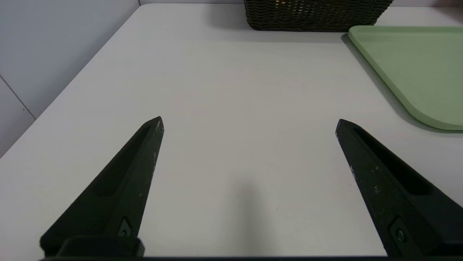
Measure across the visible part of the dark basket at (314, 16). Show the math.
True size ≈ 23.8 cm
Edge pixels: (246, 16), (379, 16)
Size in pixels = 379 − 246 = 133 px
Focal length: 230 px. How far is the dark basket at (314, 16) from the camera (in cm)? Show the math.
Distance from the camera = focal length × true size ÷ size in pixels = 230 × 23.8 ÷ 133 = 41.2 cm
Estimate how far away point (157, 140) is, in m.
0.112
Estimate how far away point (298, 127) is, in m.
0.253
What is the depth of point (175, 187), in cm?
20.1
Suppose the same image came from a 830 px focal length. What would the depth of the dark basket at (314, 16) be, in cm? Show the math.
Distance from the camera = focal length × true size ÷ size in pixels = 830 × 23.8 ÷ 133 = 148.5 cm
